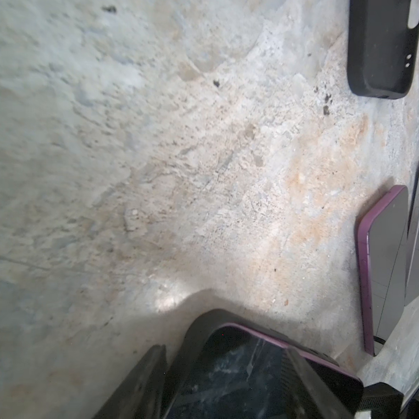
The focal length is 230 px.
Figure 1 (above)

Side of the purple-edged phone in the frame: right.
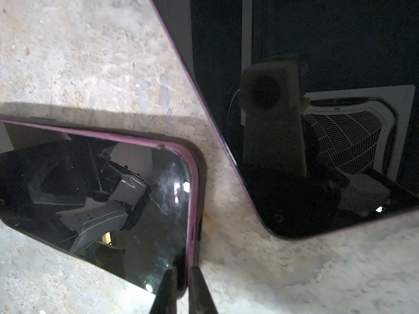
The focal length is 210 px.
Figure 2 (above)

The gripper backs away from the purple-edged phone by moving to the right.
